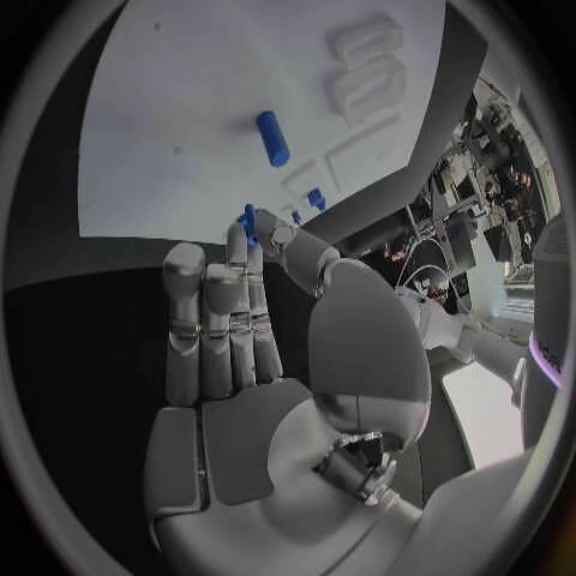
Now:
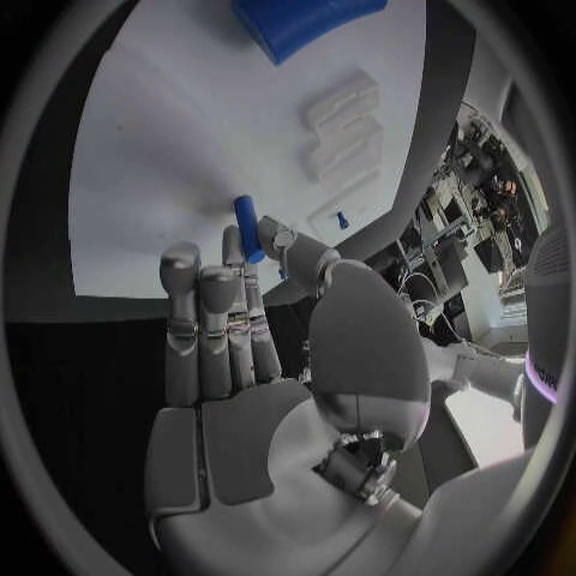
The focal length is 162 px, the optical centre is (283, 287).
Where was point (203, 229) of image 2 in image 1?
[221, 151]
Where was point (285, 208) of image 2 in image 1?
[306, 137]
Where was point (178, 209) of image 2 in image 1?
[197, 123]
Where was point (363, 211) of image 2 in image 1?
[380, 159]
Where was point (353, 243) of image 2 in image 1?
[367, 196]
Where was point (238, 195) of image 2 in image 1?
[261, 113]
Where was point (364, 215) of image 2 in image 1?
[381, 164]
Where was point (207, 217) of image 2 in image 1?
[226, 136]
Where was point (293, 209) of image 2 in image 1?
[314, 140]
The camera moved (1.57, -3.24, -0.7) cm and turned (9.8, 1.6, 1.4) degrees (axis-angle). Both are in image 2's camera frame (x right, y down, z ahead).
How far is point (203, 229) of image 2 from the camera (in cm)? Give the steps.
Match in image 1: (221, 151)
Lens distortion: too large to triangulate
Estimated depth ≈ 14.6 cm
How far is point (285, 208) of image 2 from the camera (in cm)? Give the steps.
Match in image 1: (306, 137)
Lens distortion: too large to triangulate
Estimated depth ≈ 17.3 cm
